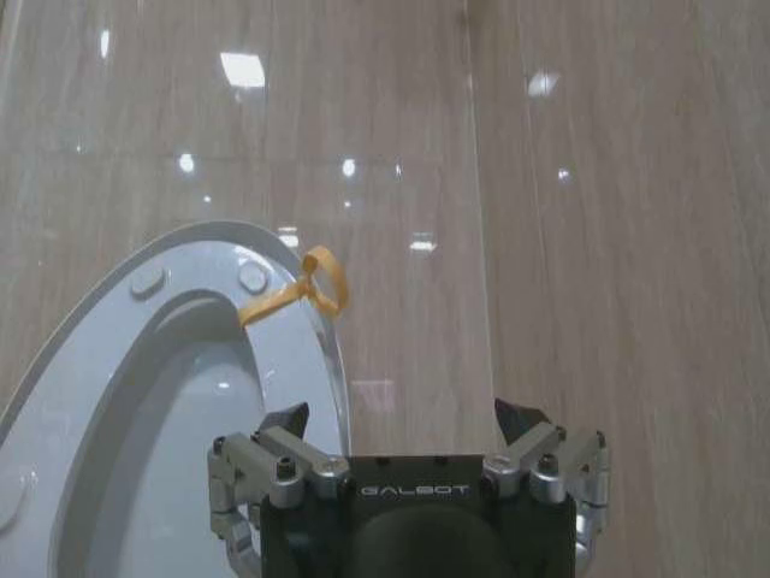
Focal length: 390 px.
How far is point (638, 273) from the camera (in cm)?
39.9
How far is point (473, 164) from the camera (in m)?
0.901
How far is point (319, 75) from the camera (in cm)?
91.1
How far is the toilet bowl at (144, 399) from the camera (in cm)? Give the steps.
True size ≈ 37.4 cm
Endpoints: (13, 399), (347, 399)
Apparent size = 347 - 13 = 334 px
Depth = focal length · true size / apparent size = 390 · 37.4 / 334 = 43.7 cm
